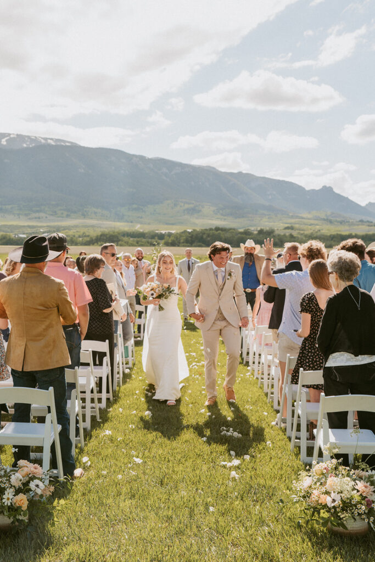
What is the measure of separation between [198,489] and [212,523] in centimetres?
64

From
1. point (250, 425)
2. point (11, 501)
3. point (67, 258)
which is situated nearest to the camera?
point (11, 501)

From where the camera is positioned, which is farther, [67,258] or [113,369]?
[67,258]

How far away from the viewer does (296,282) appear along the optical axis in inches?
247

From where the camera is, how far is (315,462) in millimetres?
4113

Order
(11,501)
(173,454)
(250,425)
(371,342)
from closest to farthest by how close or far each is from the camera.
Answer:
(11,501), (371,342), (173,454), (250,425)

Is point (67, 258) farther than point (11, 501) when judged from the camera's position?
Yes

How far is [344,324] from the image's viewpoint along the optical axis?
428cm

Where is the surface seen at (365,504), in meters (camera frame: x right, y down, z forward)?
(1.47, 1.85, 3.46)

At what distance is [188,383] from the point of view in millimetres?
9000

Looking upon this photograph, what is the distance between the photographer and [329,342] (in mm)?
4367

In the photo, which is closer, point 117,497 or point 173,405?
point 117,497

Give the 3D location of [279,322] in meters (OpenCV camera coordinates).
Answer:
(1.66, 0.74, 7.52)

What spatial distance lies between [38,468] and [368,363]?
3.38 m

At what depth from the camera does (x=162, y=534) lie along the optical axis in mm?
3752

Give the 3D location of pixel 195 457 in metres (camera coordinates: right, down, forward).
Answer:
(0.10, 2.27, 5.37)

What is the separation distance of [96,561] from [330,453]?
7.03 ft

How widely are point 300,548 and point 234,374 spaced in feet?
13.3

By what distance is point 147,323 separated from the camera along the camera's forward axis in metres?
8.24

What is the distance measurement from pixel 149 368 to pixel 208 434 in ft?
7.36

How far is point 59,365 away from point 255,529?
2474 millimetres

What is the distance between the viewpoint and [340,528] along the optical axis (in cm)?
363

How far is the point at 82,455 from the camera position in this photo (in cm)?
535
